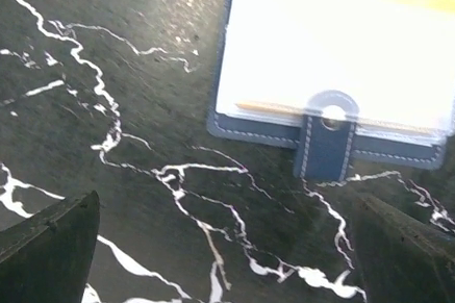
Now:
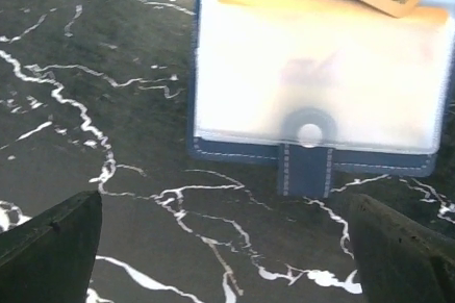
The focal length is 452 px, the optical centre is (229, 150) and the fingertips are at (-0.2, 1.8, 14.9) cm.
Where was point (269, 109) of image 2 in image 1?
[292, 87]
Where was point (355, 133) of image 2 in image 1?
[377, 116]
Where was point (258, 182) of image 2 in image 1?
[262, 167]
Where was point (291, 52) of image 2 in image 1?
[320, 32]
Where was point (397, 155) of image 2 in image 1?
[409, 145]
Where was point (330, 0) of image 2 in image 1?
out of view
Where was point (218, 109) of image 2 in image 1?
[244, 83]
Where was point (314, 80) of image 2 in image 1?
[341, 62]
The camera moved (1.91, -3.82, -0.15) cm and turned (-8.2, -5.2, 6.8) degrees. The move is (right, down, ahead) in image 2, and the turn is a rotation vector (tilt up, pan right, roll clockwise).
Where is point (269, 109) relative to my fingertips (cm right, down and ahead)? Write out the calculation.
Same point in image 1: (292, 87)
Lens distortion: small
Corrected for the turn = (292, 87) rotated by (8.2, 5.2, -6.8) degrees = (325, 8)
Shift in y = 8 − 109 = -101 px
Pixels from centre = 8 − 150 = -142 px
Depth = (focal length × move down − pixels from centre × move ahead) / shift = (452 × (-3.82) − (-142) × (-0.15)) / (-101) = (-1726.64 − 21.3) / (-101) = -1747.94 / (-101) = 17.3 cm
Right of the camera = (x − centre x) × depth / focal length = (269 − 229) × 17.3 / 452 = 1.5 cm
Down from the camera = (y − centre y) × depth / focal length = (109 − 150) × 17.3 / 452 = -1.6 cm
From the fingertips = (right, down, depth) − fingertips = (1.5, -1.6, 17.3) − (-0.2, 1.8, 14.9) = (1.7, -3.4, 2.4) cm
Would closing now pinch that exact spot? no
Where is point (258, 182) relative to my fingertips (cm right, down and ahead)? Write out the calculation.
Same point in image 1: (262, 167)
Lens distortion: small
Corrected for the turn = (262, 167) rotated by (8.2, 5.2, -6.8) degrees = (302, 95)
Shift in y = 95 − 182 = -87 px
Pixels from centre = 95 − 150 = -55 px
Depth = (focal length × move down − pixels from centre × move ahead) / shift = (452 × (-3.82) − (-55) × (-0.15)) / (-87) = (-1726.64 − 8.25) / (-87) = -1734.89 / (-87) = 19.9 cm
Right of the camera = (x − centre x) × depth / focal length = (258 − 229) × 19.9 / 452 = 1.3 cm
Down from the camera = (y − centre y) × depth / focal length = (182 − 150) × 19.9 / 452 = 1.4 cm
From the fingertips = (right, down, depth) − fingertips = (1.3, 1.4, 19.9) − (-0.2, 1.8, 14.9) = (1.5, -0.4, 5.0) cm
Would closing now pinch that exact spot? no
